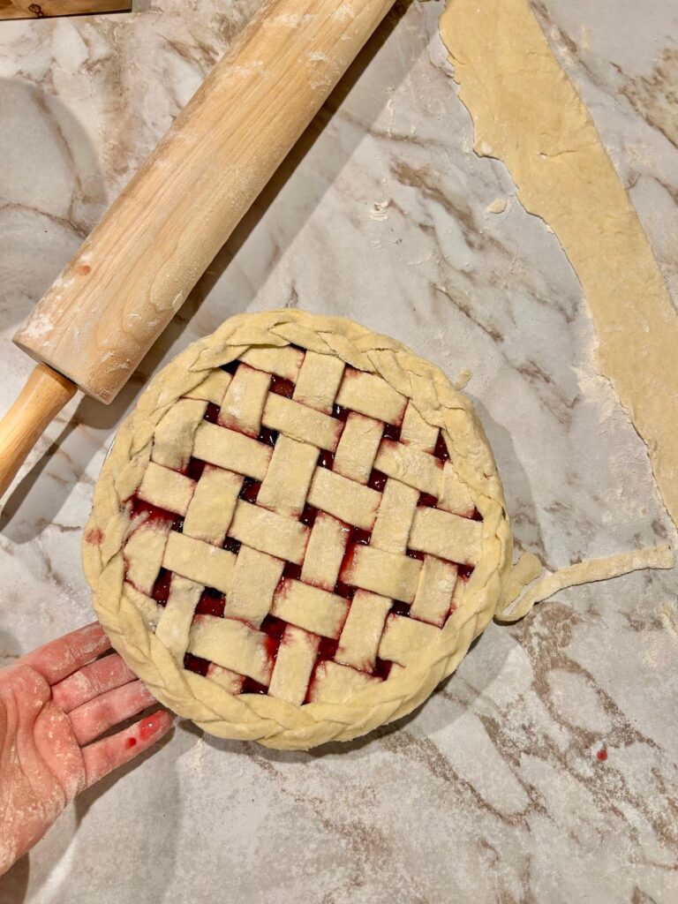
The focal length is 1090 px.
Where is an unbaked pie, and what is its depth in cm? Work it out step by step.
Pixel: (297, 531)
Edges: (224, 734), (365, 329)
Apparent size = sqrt((365 - 224)**2 + (734 - 329)**2) = 429 px
True size ~ 25.0 cm
Distance = focal length * true size / apparent size = 1090 * 25.0 / 429 = 63.5 cm
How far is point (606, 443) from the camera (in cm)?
72.9
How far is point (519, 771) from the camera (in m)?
0.702
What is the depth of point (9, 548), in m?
0.712
